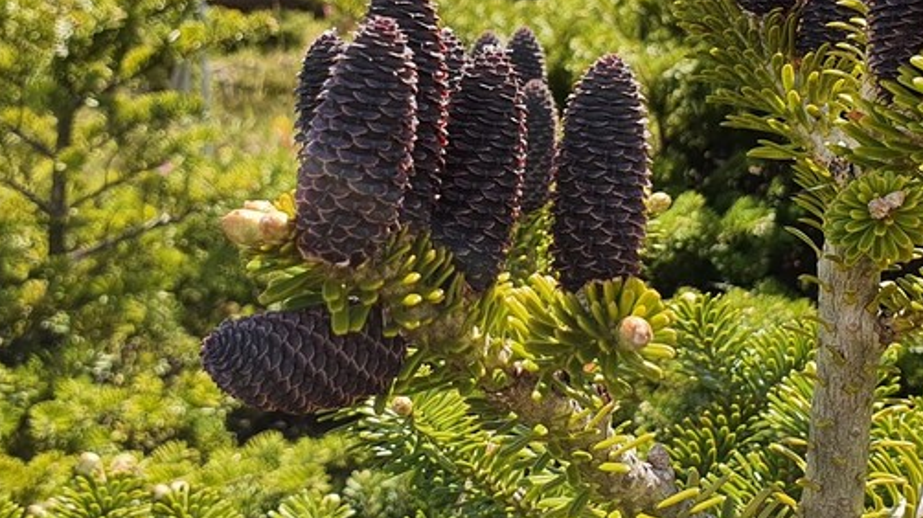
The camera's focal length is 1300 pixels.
<question>Actual length of the cluster of pine cones at x=438, y=184, please. Measure in cm. Tell me briefly.</question>
<answer>Around 11.1 cm long.</answer>
<question>Taking depth into account, what's the distance between the cluster of pine cones at x=438, y=184 and the dark purple pine cone at x=429, y=83? Measure in cm. Tell me briefly.</question>
<answer>Close to 2.3 cm.</answer>
